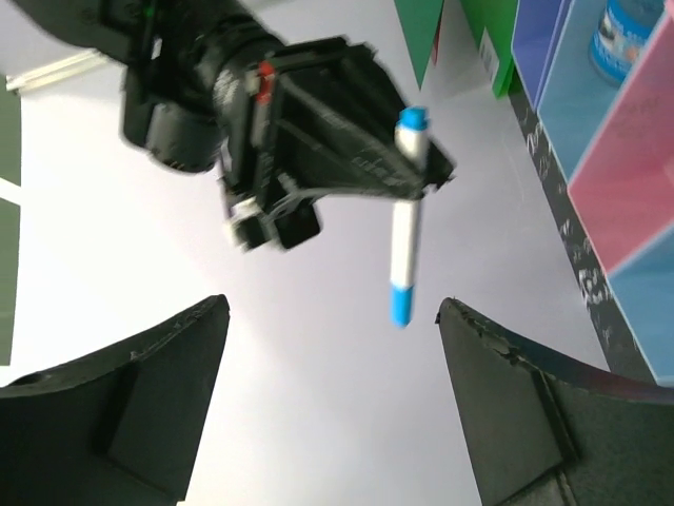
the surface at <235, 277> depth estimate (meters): 0.627
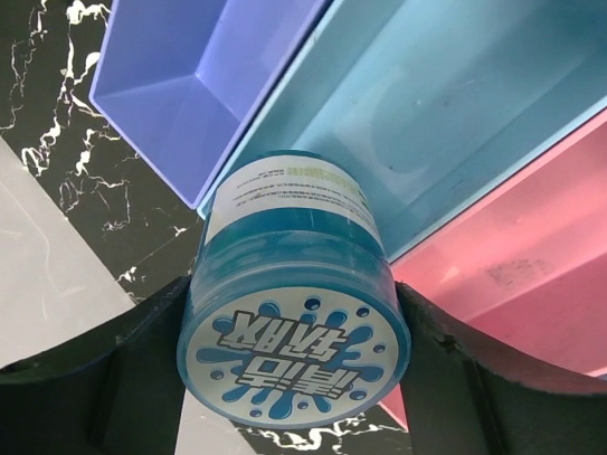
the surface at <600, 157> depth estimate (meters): 0.174
